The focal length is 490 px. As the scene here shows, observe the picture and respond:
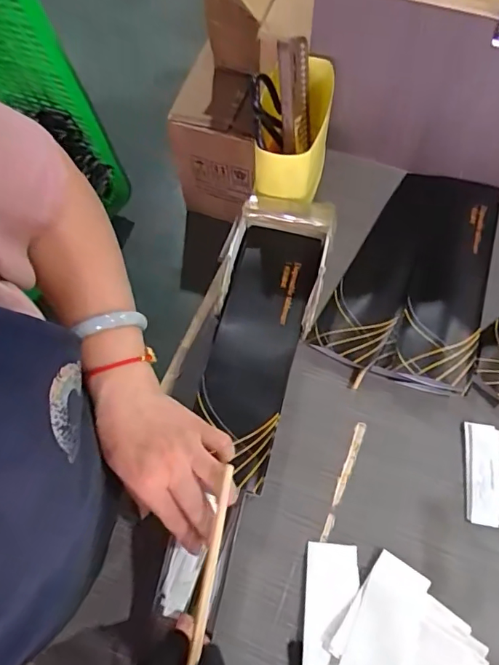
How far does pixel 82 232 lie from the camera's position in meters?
0.397

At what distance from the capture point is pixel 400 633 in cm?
39.1

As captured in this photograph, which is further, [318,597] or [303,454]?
[303,454]

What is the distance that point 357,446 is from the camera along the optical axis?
484mm

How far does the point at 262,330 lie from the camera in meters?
0.504

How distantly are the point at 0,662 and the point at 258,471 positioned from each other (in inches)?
9.13

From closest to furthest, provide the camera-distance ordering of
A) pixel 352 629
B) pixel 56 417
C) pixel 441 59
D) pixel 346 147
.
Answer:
pixel 56 417, pixel 352 629, pixel 441 59, pixel 346 147

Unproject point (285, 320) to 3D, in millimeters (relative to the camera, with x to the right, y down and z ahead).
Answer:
(37, -12, 511)

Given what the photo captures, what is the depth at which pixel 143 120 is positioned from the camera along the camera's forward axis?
6.736ft

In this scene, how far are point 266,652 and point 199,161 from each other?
1.080 m

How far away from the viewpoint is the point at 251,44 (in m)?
1.112

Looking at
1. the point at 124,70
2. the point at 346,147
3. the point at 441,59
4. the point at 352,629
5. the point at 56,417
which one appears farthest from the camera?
the point at 124,70

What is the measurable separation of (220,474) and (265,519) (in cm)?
10.2

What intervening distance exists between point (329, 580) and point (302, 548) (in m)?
0.035

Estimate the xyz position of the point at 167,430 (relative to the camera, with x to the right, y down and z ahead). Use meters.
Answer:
(-0.064, 0.077, 0.384)

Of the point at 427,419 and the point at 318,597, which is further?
the point at 427,419

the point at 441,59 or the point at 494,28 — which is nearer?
the point at 494,28

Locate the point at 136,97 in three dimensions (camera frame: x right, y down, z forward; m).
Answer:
(-0.461, -0.957, 2.044)

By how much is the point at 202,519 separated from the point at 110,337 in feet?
0.521

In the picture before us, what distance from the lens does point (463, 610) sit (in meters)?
0.413

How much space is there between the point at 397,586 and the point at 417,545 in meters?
0.044

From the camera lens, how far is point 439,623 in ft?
1.285

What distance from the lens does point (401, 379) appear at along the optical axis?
1.640 ft
